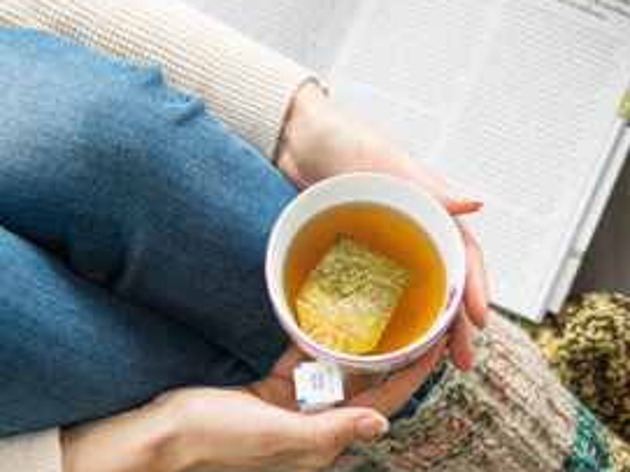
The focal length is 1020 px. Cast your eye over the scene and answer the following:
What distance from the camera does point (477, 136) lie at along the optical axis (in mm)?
1019

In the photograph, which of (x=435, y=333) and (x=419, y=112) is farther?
(x=419, y=112)

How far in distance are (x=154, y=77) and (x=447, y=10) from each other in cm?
44

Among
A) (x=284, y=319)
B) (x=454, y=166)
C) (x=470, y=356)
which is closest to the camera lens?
(x=284, y=319)

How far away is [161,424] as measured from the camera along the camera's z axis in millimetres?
645

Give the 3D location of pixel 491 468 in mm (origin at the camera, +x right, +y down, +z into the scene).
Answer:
(139, 183, 802)

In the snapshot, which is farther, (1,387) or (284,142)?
(284,142)

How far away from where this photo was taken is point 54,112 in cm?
66

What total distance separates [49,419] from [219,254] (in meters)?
0.16

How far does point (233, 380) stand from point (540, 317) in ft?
1.20

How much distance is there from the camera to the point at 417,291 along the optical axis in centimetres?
61

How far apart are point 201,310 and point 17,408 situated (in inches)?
5.5

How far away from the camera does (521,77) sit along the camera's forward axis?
102cm

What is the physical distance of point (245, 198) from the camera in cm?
68

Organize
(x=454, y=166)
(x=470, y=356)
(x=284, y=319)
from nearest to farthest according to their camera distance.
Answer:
(x=284, y=319) → (x=470, y=356) → (x=454, y=166)

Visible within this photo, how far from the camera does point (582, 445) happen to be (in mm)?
835

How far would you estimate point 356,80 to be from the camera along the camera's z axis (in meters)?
1.03

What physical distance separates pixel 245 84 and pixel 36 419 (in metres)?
0.28

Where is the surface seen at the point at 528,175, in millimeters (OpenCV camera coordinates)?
(208, -58, 1011)

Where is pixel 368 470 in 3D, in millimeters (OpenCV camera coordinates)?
(50, 222, 954)

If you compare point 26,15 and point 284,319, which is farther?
point 26,15

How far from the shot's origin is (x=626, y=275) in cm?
105

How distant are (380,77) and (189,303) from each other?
419 millimetres
